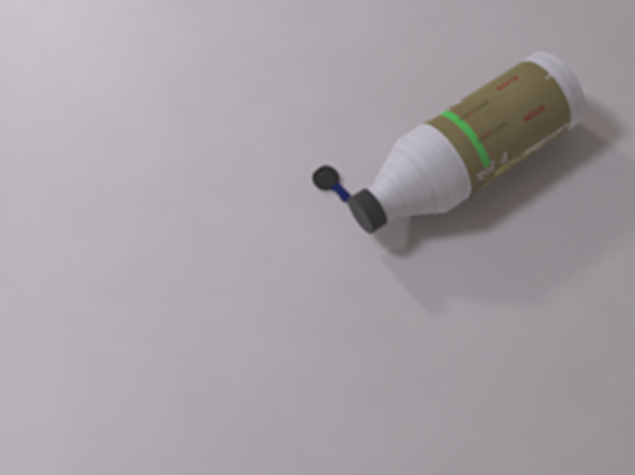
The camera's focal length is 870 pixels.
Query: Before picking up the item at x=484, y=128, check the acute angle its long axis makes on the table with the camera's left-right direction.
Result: about 35°
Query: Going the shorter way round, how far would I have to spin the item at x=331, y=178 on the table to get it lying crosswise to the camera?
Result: about 50°
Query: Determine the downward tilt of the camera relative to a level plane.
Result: about 61°
